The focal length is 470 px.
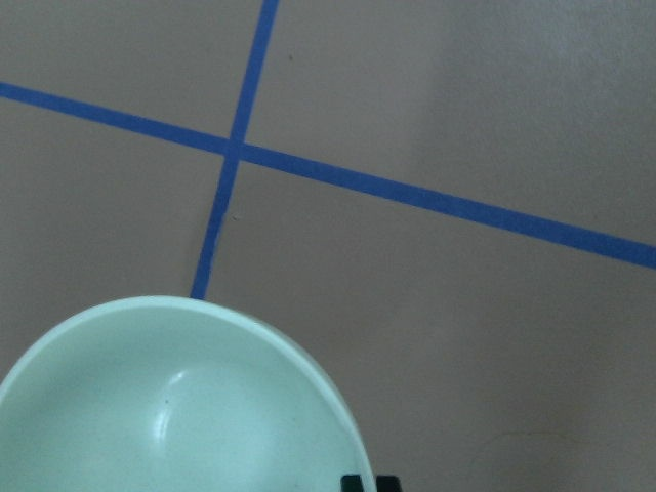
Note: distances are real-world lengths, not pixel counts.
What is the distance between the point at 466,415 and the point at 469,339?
42mm

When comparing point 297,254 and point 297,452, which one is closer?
point 297,452

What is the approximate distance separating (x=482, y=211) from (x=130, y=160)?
0.227m

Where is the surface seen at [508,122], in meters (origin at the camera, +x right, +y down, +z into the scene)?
(0.097, -0.065, 0.253)

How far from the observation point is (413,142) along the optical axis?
10.50 inches

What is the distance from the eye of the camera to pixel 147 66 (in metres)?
0.313

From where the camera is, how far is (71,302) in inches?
13.06

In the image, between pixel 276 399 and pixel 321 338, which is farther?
pixel 321 338

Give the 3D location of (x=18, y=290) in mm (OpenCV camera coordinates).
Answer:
(-226, 34, 345)

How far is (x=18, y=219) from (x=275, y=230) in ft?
0.660

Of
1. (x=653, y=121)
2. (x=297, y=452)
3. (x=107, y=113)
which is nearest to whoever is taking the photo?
(x=297, y=452)

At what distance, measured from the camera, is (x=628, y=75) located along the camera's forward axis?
0.239m

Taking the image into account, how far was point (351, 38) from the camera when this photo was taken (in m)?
0.275

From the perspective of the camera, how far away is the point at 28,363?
16.4cm

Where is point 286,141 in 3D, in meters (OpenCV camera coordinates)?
(-0.025, -0.062, 0.287)

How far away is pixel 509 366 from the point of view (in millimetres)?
256

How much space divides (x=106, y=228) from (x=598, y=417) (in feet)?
1.043

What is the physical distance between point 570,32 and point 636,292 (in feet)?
0.451

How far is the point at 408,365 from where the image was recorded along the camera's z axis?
10.63 inches

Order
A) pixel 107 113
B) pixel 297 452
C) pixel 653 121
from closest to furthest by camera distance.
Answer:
1. pixel 297 452
2. pixel 653 121
3. pixel 107 113

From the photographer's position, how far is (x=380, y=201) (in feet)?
0.893

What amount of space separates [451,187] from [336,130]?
74 mm
